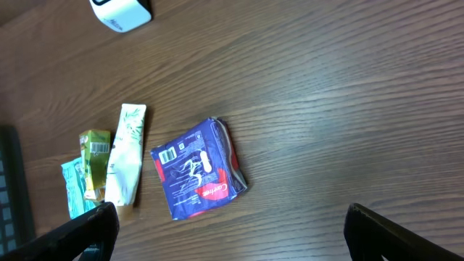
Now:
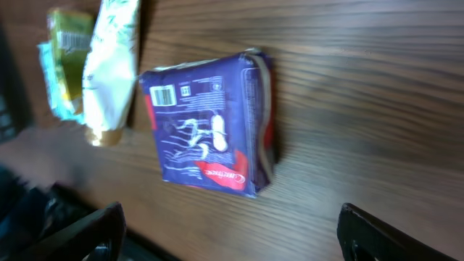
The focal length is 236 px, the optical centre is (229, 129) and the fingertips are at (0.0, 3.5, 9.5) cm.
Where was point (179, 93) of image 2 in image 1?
[178, 149]
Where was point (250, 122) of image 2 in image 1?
[221, 149]
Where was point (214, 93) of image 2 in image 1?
[198, 140]
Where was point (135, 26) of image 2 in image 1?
[142, 127]
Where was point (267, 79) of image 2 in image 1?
[224, 128]
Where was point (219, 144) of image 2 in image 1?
[207, 168]
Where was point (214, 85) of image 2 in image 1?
[197, 136]
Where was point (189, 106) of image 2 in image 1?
[185, 153]
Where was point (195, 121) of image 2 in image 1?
[190, 160]
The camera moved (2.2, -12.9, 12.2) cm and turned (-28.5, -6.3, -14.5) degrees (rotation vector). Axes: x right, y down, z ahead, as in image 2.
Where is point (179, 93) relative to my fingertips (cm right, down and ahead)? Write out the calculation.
In image 1: (178, 149)
Lens distortion: small
With the camera's turn undone = (178, 149) rotated by (28.5, 6.3, 14.5) degrees = (213, 16)
Parallax in y = 16 − 93 = -77 px
Pixels from centre = 16 − 129 = -113 px
Depth = (focal length × move down − pixels from centre × move ahead) / parallax = (236 × (-12.9) − (-113) × 12.2) / (-77) = (-3044.4 − (-1378.6)) / (-77) = -1665.8 / (-77) = 21.6 cm
Right of the camera = (x − centre x) × depth / focal length = (179 − 229) × 21.6 / 236 = -4.6 cm
Down from the camera = (y − centre y) × depth / focal length = (93 − 129) × 21.6 / 236 = -3.3 cm
From the fingertips = (right, down, depth) − fingertips = (-4.6, -3.3, 21.6) − (0.0, 3.5, 9.5) = (-4.6, -6.8, 12.1) cm
If I closed now, would that point be between the fingertips? no
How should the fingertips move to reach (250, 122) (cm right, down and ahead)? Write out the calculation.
In image 1: (221, 149)
Lens distortion: small
With the camera's turn undone = (221, 149) rotated by (28.5, 6.3, 14.5) degrees = (259, 27)
Parallax in y = 27 − 122 = -95 px
Pixels from centre = 27 − 129 = -102 px
Depth = (focal length × move down − pixels from centre × move ahead) / parallax = (236 × (-12.9) − (-102) × 12.2) / (-95) = (-3044.4 − (-1244.4)) / (-95) = -1800 / (-95) = 18.9 cm
Right of the camera = (x − centre x) × depth / focal length = (250 − 229) × 18.9 / 236 = 1.7 cm
Down from the camera = (y − centre y) × depth / focal length = (122 − 129) × 18.9 / 236 = -0.6 cm
From the fingertips = (right, down, depth) − fingertips = (1.7, -0.6, 18.9) − (0.0, 3.5, 9.5) = (1.7, -4.1, 9.4) cm
If I closed now, would that point be between the fingertips? no
